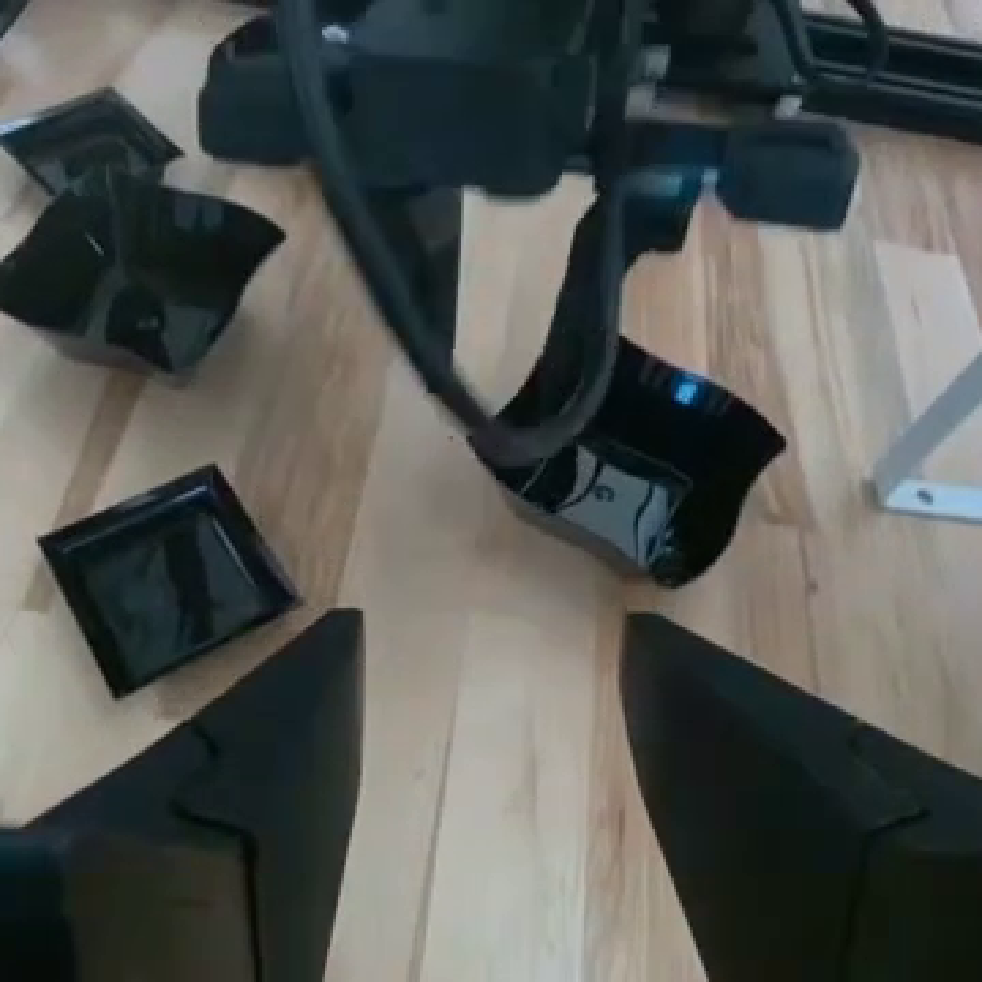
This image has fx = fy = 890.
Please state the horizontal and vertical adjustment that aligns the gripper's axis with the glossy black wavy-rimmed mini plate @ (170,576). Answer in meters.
Left 0.089 meters / down 0.070 meters

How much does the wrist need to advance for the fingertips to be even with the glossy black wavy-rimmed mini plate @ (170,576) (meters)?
~0.164 meters

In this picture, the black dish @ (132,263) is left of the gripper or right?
Left

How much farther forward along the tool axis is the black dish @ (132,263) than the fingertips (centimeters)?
~25.4 centimeters

